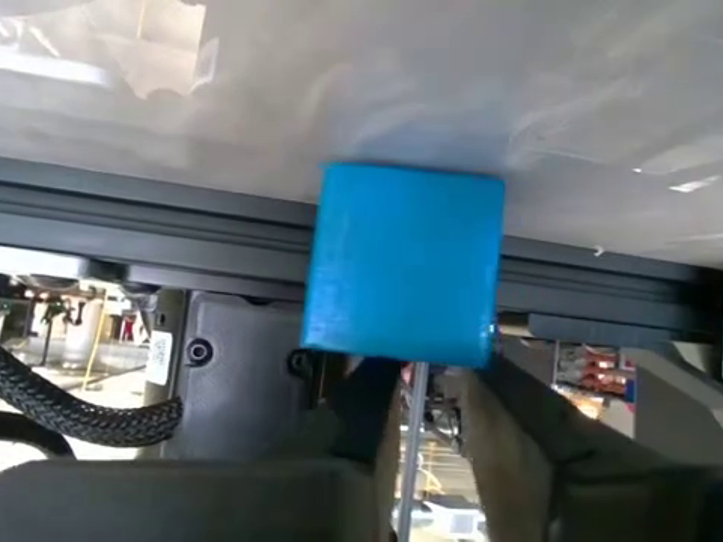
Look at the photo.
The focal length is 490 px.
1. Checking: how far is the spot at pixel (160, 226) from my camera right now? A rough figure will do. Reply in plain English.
The depth is 11 centimetres.
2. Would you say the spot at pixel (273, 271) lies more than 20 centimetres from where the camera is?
No
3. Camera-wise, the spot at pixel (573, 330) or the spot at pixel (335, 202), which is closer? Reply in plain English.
It's the spot at pixel (335, 202).
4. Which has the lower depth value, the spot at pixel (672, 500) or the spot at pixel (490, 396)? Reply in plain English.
Should be the spot at pixel (672, 500).
